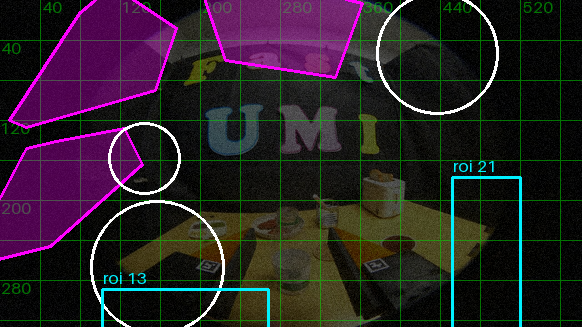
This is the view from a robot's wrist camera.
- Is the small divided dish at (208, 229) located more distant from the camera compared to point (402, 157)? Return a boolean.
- False
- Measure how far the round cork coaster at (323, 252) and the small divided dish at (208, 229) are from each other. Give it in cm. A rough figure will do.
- Approximately 41 cm.
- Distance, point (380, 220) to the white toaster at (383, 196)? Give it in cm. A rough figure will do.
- Roughly 11 cm.
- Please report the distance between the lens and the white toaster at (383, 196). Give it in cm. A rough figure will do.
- Depth: 51 cm.
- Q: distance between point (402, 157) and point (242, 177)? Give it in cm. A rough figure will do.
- About 118 cm, straight-line.
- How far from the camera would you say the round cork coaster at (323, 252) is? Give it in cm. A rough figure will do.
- 35 cm, roughly.
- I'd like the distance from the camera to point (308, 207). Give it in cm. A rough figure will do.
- It's roughly 76 cm from the lens.
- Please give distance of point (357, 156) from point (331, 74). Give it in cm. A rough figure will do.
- Estimated: 68 cm.
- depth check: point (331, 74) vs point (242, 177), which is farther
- point (331, 74)
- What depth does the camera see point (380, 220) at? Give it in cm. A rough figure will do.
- Somewhere near 50 cm.
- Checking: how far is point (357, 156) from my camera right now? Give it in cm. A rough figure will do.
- It's about 85 cm away.
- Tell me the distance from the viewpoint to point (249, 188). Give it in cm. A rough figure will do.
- Roughly 70 cm from the viewpoint.
